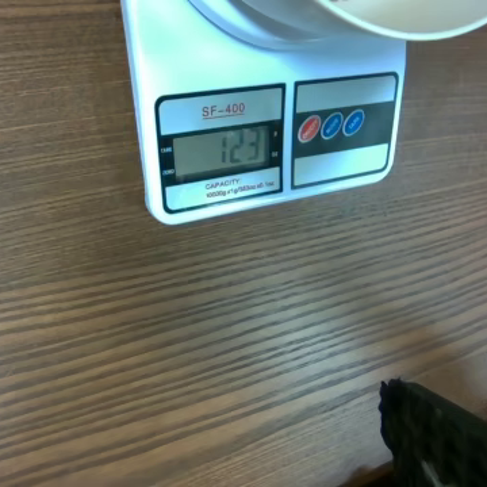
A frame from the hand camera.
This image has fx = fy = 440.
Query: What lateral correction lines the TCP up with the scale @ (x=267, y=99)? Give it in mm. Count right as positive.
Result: 39
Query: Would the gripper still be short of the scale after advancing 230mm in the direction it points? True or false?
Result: false
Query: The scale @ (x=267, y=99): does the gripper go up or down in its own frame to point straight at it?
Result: up
